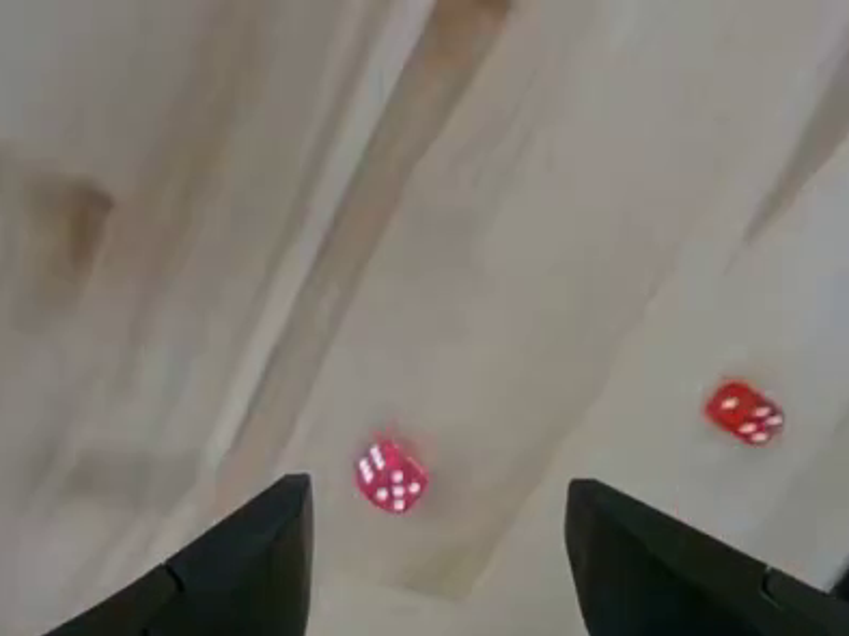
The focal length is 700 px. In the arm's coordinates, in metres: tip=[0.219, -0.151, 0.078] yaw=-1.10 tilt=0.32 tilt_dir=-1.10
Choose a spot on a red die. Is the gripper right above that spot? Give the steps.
Red die: pixel (391, 475)
Going straight down, the gripper lands at: (320, 374)
Offset right in the image ≈ 0.018 m
Offset up in the image ≈ -0.031 m
Image right, in the arm's axes = (cos(yaw), sin(yaw)) = (cos(-1.10), sin(-1.10)) = (0.454, -0.891)
Image up, in the arm's axes = (-sin(yaw), cos(yaw)) = (0.891, 0.454)
Move = offset right · image right + offset up · image up = 0.018 · (0.454, -0.891) + (-0.031) · (0.891, 0.454) = (-0.019, -0.030) m
New position = tip + move = (0.219, -0.151) + (-0.019, -0.030) = (0.200, -0.181) m
Length of the move = √((-0.019)² + (-0.030)²) = 0.036 m
Lined up (within 0.02 m)? 0.036 ≥ 0.02, so no
